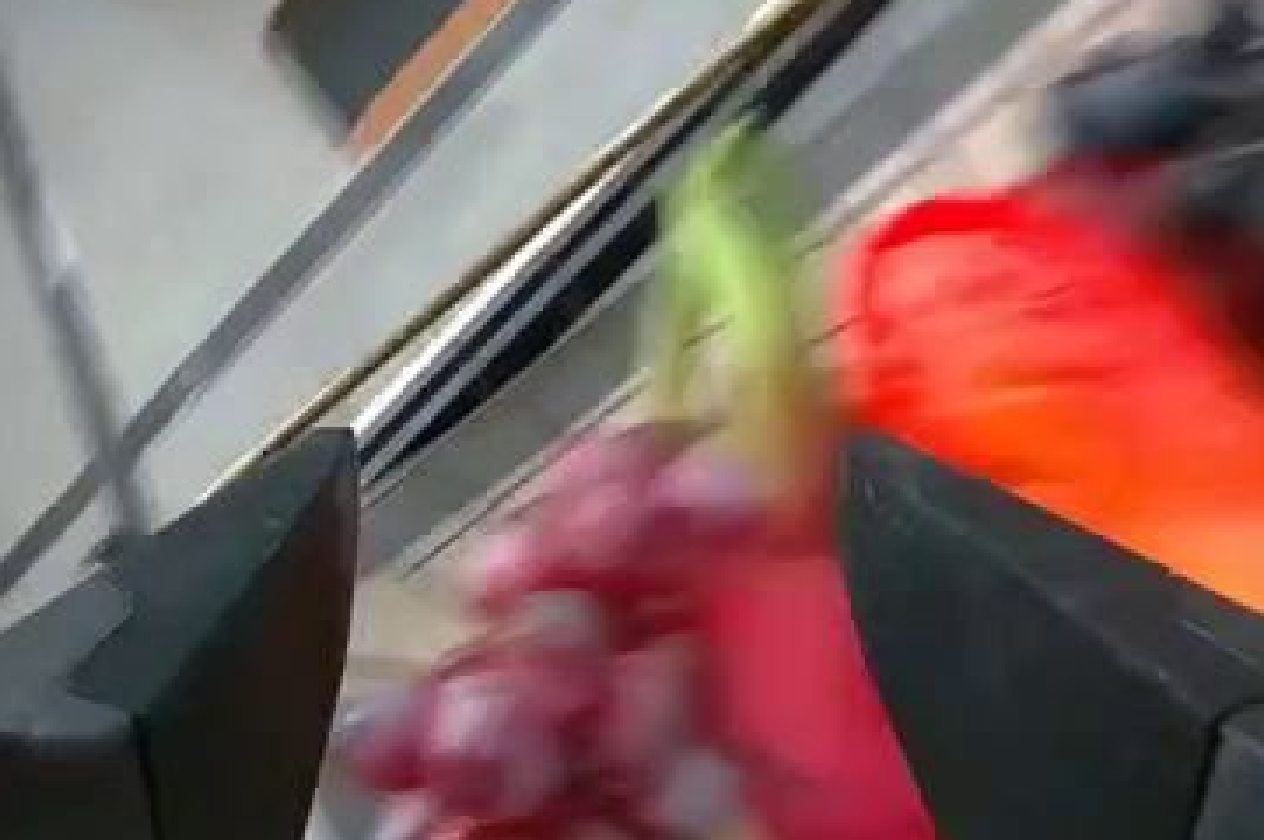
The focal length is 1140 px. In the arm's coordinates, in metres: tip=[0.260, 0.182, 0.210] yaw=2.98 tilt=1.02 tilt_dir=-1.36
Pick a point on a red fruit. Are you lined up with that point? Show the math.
Red fruit: pixel (1013, 372)
Where the gripper would land if lowered vertically: (1006, 779)
Error right in the image ≈ 0.032 m
Error up in the image ≈ 0.040 m
Image right, in the arm's axes = (cos(yaw), sin(yaw)) = (cos(2.98), sin(2.98)) = (-0.987, 0.161)
Image up, in the arm's axes = (-sin(yaw), cos(yaw)) = (-0.161, -0.987)
Move = error right × image right + error up × image up = 0.032 × (-0.987, 0.161) + 0.040 × (-0.161, -0.987) = (-0.038, -0.034) m
New position = tip + move = (0.260, 0.182) + (-0.038, -0.034) = (0.222, 0.148) m
Length of the move = √((-0.038)² + (-0.034)²) = 0.051 m
Lined up (within 0.02 m)? 0.051 ≥ 0.02, so no
